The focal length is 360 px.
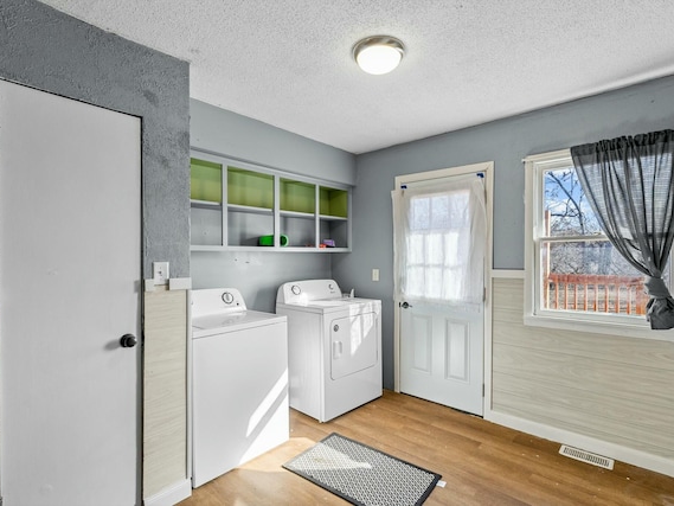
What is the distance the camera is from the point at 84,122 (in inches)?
69.0

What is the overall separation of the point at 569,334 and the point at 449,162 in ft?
5.33

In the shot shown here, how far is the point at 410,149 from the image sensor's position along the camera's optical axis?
338 centimetres

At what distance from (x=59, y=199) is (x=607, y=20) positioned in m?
2.61

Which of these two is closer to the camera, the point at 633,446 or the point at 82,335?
the point at 82,335

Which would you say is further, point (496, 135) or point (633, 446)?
point (496, 135)

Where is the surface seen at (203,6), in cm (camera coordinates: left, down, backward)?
(58, -107, -160)

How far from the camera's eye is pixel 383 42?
1788mm

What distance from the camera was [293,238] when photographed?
3.61 metres

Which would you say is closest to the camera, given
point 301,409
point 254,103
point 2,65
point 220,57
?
point 2,65

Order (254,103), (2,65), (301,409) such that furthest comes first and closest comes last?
1. (301,409)
2. (254,103)
3. (2,65)

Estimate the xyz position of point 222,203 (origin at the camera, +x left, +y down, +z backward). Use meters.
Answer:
(0.86, -0.38, -2.79)

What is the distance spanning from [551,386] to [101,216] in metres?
3.00

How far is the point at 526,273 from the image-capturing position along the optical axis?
2.65 meters

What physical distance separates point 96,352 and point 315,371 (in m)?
1.58

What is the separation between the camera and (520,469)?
7.22 feet

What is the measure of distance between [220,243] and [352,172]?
1576mm

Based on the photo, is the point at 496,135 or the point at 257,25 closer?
the point at 257,25

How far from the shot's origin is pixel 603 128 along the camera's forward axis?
2.32 m

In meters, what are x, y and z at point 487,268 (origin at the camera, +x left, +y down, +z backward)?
(-1.21, 0.12, -2.87)

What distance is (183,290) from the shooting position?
6.84 feet

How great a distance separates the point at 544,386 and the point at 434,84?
224 centimetres

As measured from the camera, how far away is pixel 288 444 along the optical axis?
256 centimetres
